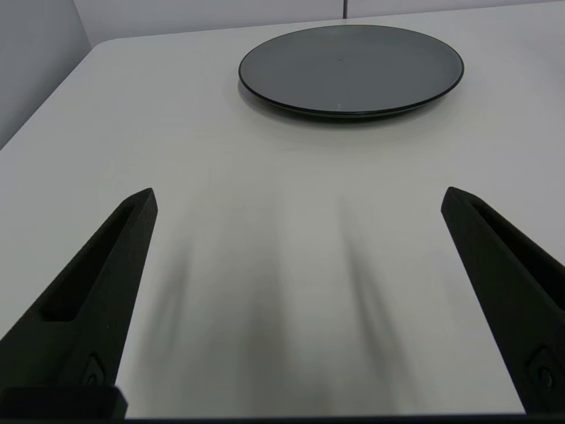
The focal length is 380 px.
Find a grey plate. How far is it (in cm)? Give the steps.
Location: (342, 71)
Opposite edges: (239, 74), (463, 67)
Span in pixels = sqrt((463 - 239)^2 + (74 - 67)^2) = 224 px
Physical span: about 22.0 cm
Distance = focal length * physical span / span in pixels = 380 * 22.0 / 224 = 37.3 cm
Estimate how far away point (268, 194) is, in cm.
28.0
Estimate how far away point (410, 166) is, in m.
0.292
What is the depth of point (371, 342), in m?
0.190
